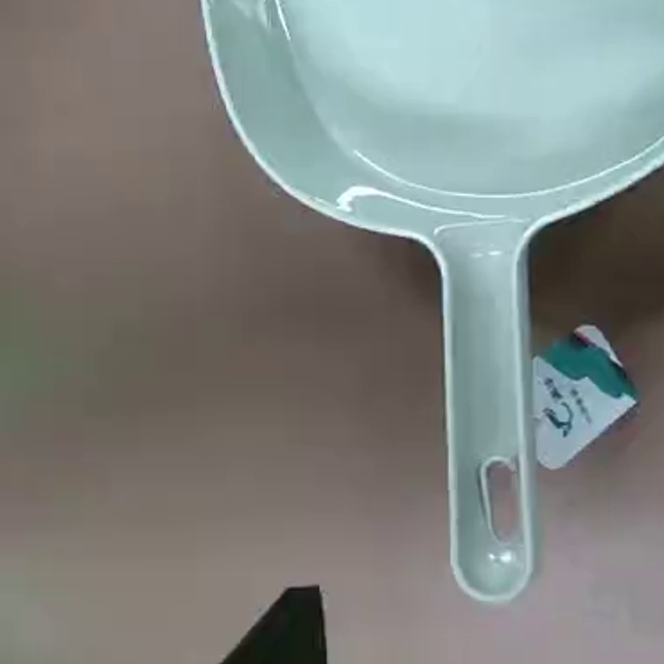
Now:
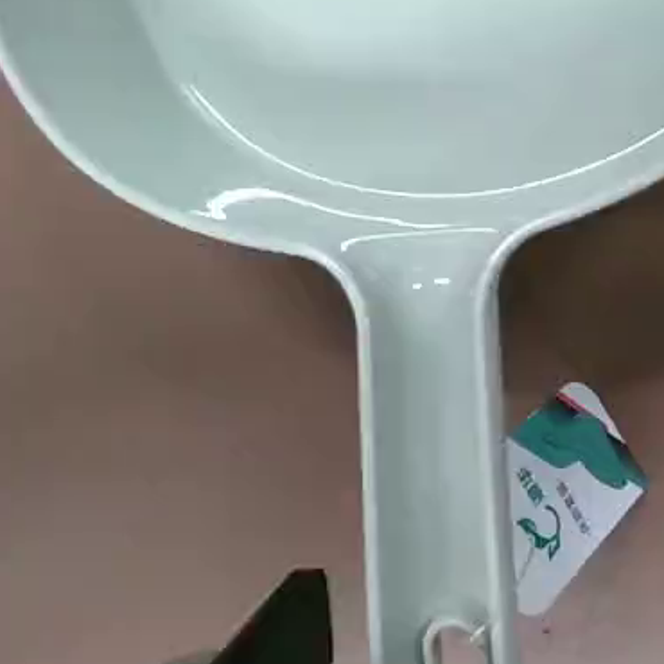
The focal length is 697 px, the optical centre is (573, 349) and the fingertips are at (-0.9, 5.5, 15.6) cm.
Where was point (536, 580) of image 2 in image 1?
[554, 446]
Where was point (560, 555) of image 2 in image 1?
[572, 434]
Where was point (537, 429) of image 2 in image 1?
[559, 354]
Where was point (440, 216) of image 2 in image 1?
[491, 209]
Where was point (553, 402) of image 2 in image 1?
[571, 337]
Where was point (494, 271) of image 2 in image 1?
[523, 248]
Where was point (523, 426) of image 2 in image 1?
[549, 352]
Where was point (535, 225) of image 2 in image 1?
[547, 216]
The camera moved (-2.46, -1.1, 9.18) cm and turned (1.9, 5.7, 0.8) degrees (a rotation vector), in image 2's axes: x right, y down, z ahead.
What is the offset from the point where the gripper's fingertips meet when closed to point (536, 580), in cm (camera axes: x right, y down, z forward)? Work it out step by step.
Match in image 1: (554, 446)
Lens distortion: small
With the camera's turn undone = (554, 446) rotated by (-1.9, -5.7, -0.8) degrees = (485, 471)
Disparity in y = 471 - 580 = -109 px
Pixels from centre = 471 - 349 = 122 px
Depth = (focal length * move down - pixels from centre * move ahead) / disparity = (697 * (-1.1) - 122 * 9.18) / (-109) = (-766.7 - 1119.96) / (-109) = -1886.66 / (-109) = 17.3 cm
Right of the camera = (x - centre x) * depth / focal length = (536 - 573) * 17.3 / 697 = -0.9 cm
Down from the camera = (y - centre y) * depth / focal length = (580 - 349) * 17.3 / 697 = 5.7 cm
Offset = (right, down, depth) - fingertips = (-0.9, 5.7, 17.3) - (-0.9, 5.5, 15.6) = (0.0, 0.2, 1.7) cm
Between the fingers? no
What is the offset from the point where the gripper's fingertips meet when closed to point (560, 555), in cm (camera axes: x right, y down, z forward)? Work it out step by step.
Match in image 1: (572, 434)
Lens distortion: small
With the camera's turn undone = (572, 434) rotated by (-1.9, -5.7, -0.8) degrees = (504, 459)
Disparity in y = 459 - 555 = -96 px
Pixels from centre = 459 - 349 = 110 px
Depth = (focal length * move down - pixels from centre * move ahead) / disparity = (697 * (-1.1) - 110 * 9.18) / (-96) = (-766.7 - 1009.8) / (-96) = -1776.5 / (-96) = 18.5 cm
Right of the camera = (x - centre x) * depth / focal length = (560 - 573) * 18.5 / 697 = -0.3 cm
Down from the camera = (y - centre y) * depth / focal length = (555 - 349) * 18.5 / 697 = 5.5 cm
Offset = (right, down, depth) - fingertips = (-0.3, 5.5, 18.5) - (-0.9, 5.5, 15.6) = (0.6, 0.0, 2.9) cm
Between the fingers? no
